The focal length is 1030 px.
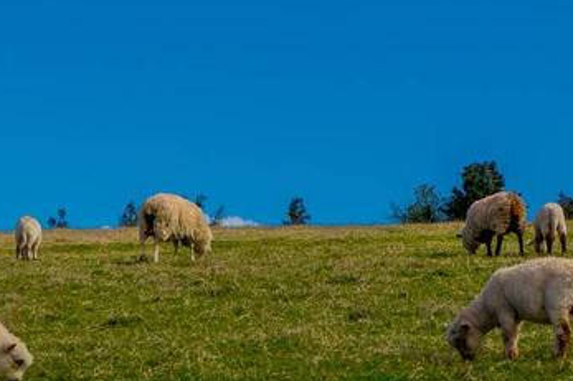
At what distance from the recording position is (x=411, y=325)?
19.6 m

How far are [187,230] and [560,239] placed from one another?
507 inches

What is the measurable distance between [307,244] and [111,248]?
9.22 m

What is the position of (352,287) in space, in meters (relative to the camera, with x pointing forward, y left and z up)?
(24.93, -1.60, -2.35)

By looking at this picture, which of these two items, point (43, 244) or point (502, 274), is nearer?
point (502, 274)

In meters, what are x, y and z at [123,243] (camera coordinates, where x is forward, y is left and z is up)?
(51.35, 8.14, -2.62)

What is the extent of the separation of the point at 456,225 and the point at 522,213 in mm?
25199

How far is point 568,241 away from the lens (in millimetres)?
39251

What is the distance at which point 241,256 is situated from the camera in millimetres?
36231

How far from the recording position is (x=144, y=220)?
119 feet

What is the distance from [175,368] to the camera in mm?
16148

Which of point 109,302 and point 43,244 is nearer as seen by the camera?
point 109,302

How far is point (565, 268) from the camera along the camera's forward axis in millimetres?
15294

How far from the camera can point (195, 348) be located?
17.7 m

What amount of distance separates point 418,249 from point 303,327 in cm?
1881

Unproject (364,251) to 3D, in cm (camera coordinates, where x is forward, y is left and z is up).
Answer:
(3770, -284, -223)

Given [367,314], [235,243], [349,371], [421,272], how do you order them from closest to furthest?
[349,371] → [367,314] → [421,272] → [235,243]

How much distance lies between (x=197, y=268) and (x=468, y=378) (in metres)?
17.0

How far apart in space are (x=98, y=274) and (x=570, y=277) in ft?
55.9

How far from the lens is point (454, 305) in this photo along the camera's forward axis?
71.0 ft

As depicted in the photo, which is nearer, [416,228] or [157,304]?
[157,304]

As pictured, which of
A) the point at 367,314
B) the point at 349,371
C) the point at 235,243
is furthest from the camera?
the point at 235,243

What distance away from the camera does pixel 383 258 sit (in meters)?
32.4
